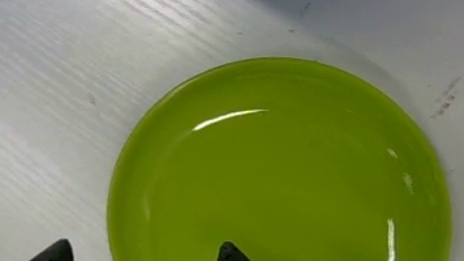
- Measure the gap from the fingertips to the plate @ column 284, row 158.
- Distance is 4.3 in.
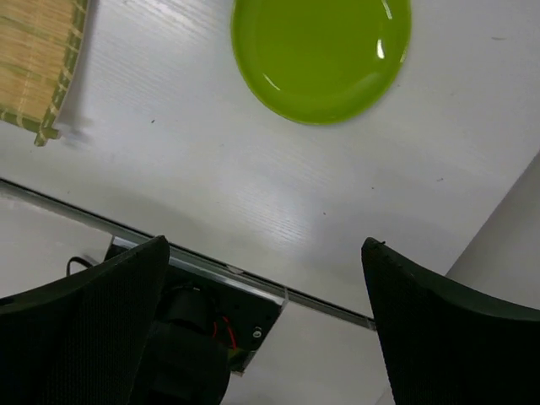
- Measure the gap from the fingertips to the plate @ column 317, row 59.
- Distance is 8.0 in.
